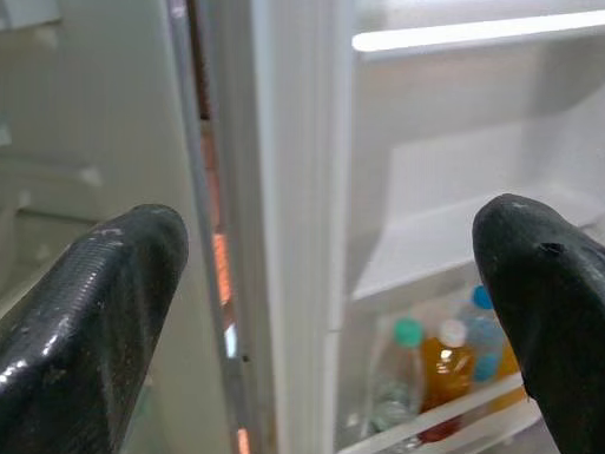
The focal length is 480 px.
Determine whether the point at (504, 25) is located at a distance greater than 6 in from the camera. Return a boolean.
True

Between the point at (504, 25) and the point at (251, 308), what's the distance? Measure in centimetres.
~30.8 cm.

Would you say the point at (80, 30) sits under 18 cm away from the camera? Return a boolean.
False

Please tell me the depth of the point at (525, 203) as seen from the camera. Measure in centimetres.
~9.0 cm.

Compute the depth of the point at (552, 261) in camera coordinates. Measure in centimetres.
~7.4 cm.

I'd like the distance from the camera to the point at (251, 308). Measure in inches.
~17.3 in.

